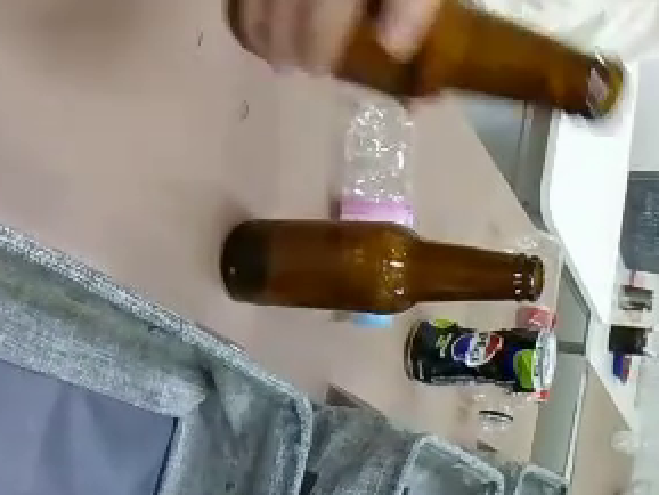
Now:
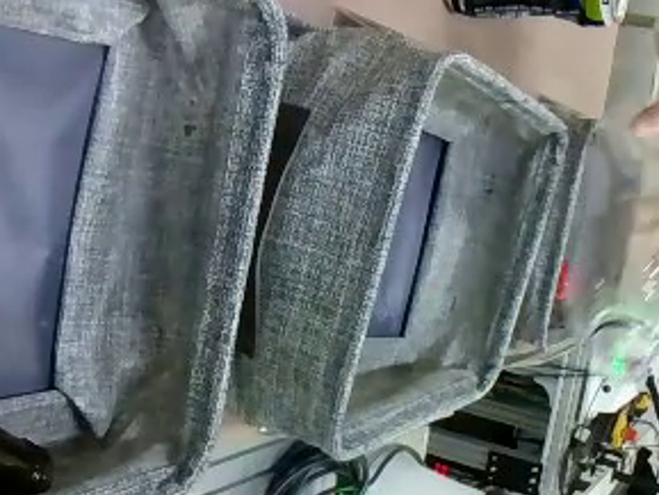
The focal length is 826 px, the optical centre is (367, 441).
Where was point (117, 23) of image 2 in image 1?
[186, 402]
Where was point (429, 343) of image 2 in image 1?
out of view
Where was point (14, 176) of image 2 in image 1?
out of view
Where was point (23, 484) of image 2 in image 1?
out of view
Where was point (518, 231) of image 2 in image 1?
out of view
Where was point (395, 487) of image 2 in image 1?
out of view
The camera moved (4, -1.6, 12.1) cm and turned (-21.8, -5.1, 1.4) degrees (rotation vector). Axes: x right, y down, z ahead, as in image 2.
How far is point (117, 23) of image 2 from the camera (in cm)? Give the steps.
In image 1: (186, 402)
Lens distortion: too large to triangulate
Depth ≈ 30.8 cm
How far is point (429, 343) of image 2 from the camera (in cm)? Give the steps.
In image 1: out of view, so can't triangulate
Depth ≈ 66.4 cm
